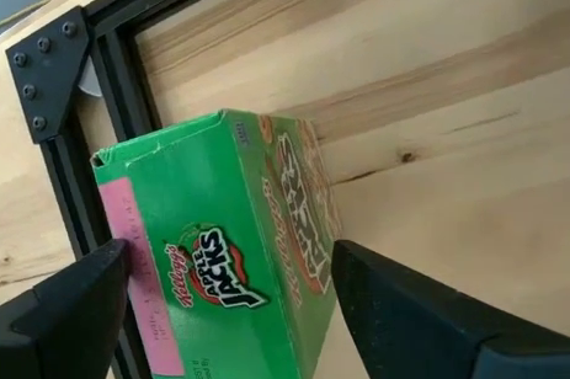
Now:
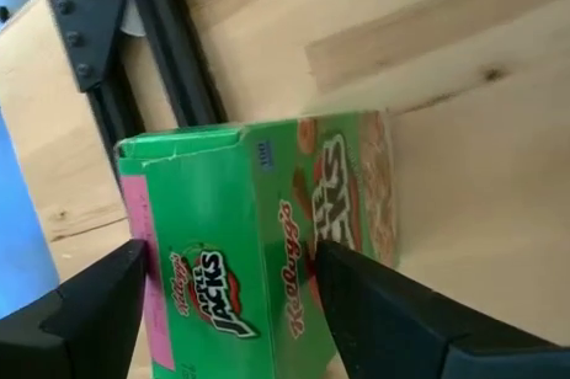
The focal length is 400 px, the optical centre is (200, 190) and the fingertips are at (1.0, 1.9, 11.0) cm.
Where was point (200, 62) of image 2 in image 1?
[153, 123]
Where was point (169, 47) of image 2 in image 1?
[125, 108]
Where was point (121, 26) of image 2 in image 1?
[79, 84]
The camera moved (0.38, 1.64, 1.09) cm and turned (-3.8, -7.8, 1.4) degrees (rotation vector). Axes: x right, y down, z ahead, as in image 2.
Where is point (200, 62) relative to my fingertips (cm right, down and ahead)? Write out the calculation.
Match in image 1: (153, 123)
Lens distortion: small
Corrected for the turn = (153, 123) rotated by (3.8, 7.8, -1.4) degrees = (205, 96)
Shift in y = 96 - 62 = 34 px
Pixels from centre = 96 - 190 = -94 px
Depth = (focal length * move down - pixels from centre * move ahead) / shift = (400 * 1.64 - (-94) * 1.09) / 34 = (656 - (-102.46)) / 34 = 758.46 / 34 = 22.3 cm
Right of the camera = (x - centre x) * depth / focal length = (200 - 200) * 22.3 / 400 = 0.0 cm
Down from the camera = (y - centre y) * depth / focal length = (62 - 190) * 22.3 / 400 = -7.1 cm
From the fingertips = (right, down, depth) - fingertips = (0.0, -7.1, 22.3) - (1.0, 1.9, 11.0) = (-1.0, -9.0, 11.3) cm
Between the fingers? no
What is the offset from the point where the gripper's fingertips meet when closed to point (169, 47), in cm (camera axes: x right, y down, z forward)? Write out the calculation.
Match in image 1: (125, 108)
Lens distortion: small
Corrected for the turn = (125, 108) rotated by (3.8, 7.8, -1.4) degrees = (177, 83)
Shift in y = 83 - 47 = 36 px
Pixels from centre = 83 - 190 = -107 px
Depth = (focal length * move down - pixels from centre * move ahead) / shift = (400 * 1.64 - (-107) * 1.09) / 36 = (656 - (-116.63)) / 36 = 772.63 / 36 = 21.5 cm
Right of the camera = (x - centre x) * depth / focal length = (169 - 200) * 21.5 / 400 = -1.7 cm
Down from the camera = (y - centre y) * depth / focal length = (47 - 190) * 21.5 / 400 = -7.7 cm
From the fingertips = (right, down, depth) - fingertips = (-1.7, -7.7, 21.5) - (1.0, 1.9, 11.0) = (-2.7, -9.6, 10.5) cm
Between the fingers? no
